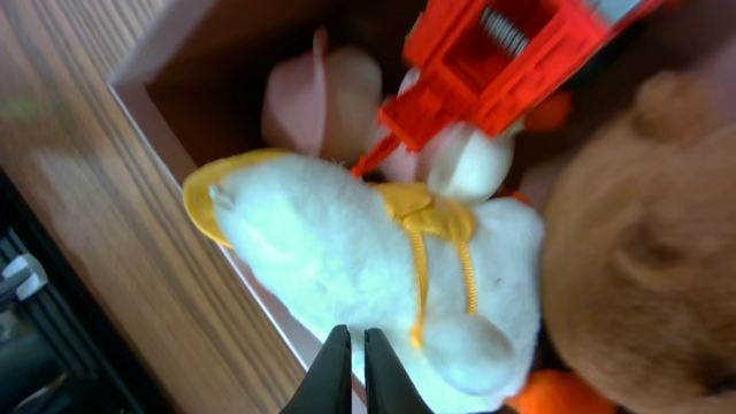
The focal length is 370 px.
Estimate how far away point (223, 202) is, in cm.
9.9
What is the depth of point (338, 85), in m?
0.145
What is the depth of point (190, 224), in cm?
24.4
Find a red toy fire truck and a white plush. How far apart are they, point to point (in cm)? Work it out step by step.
Red toy fire truck: at (497, 51), depth ≈ 11.7 cm
White plush: at (307, 228), depth ≈ 9.5 cm
Gap in the image plane ≈ 7.8 cm
Depth gap = 11.7 - 9.5 = 2.2 cm
Straight-line distance = sqrt(gap in the image plane^2 + depth gap^2) = sqrt(7.8^2 + 2.2^2) = 8.1 cm
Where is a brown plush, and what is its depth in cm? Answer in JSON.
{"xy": [639, 260], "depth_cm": 9.0}
